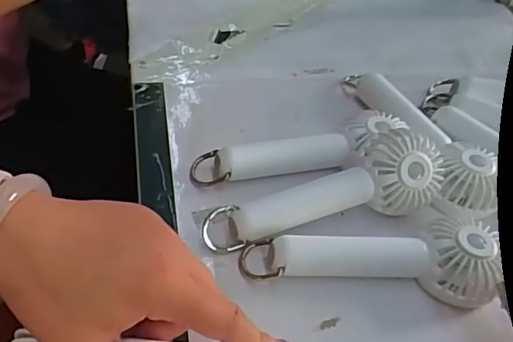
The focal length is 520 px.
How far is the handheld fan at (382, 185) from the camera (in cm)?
34.1
